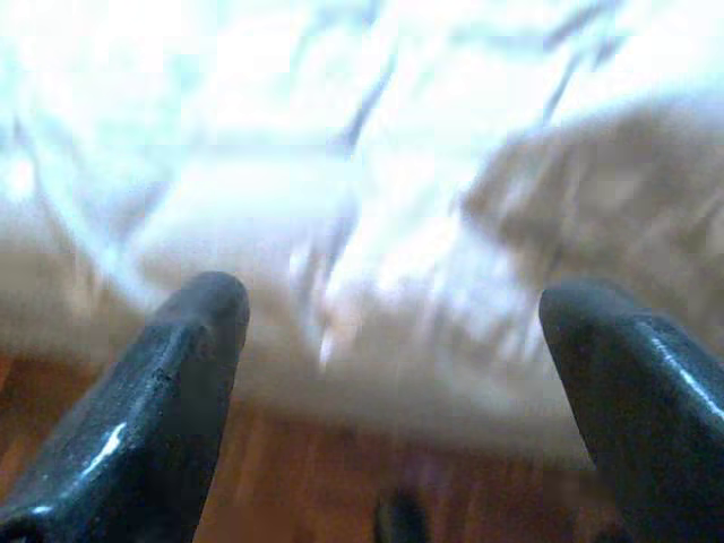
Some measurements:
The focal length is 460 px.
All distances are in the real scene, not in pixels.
point <290, 25> distance from point <637, 457>:
36.1 cm.
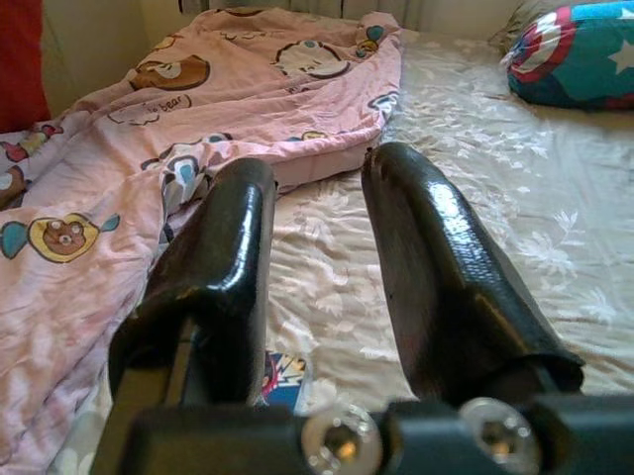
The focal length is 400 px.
point <525, 49> distance from point <116, 377>:
110.9 cm.
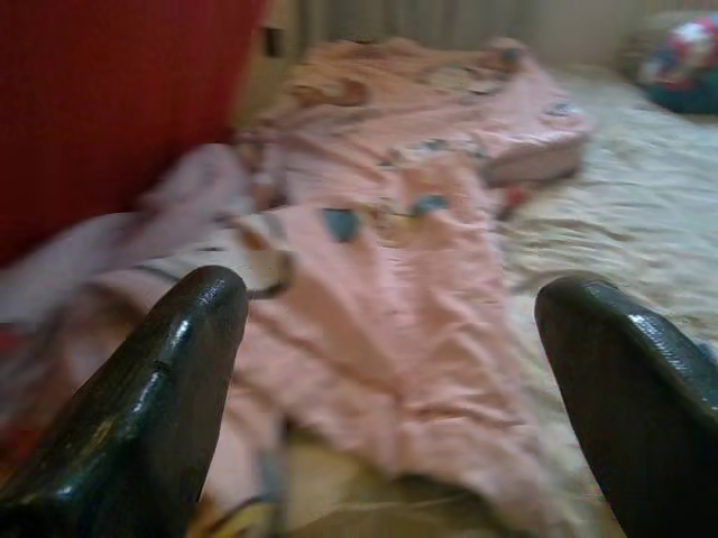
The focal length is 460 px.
point <398, 437> distance from point <703, 302>:
41.0 cm.
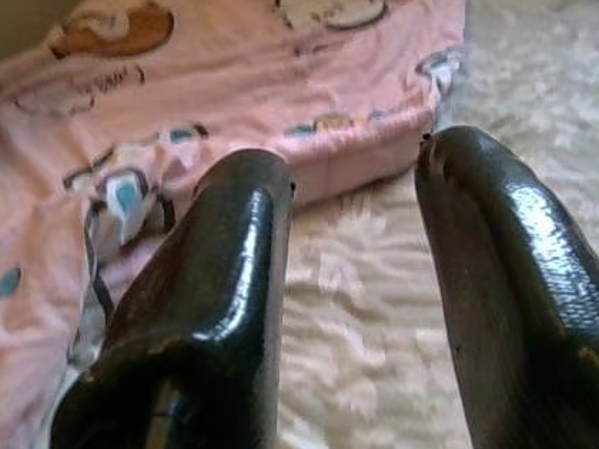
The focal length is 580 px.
point <581, 17> distance from point <364, 111>:
53.4 cm.
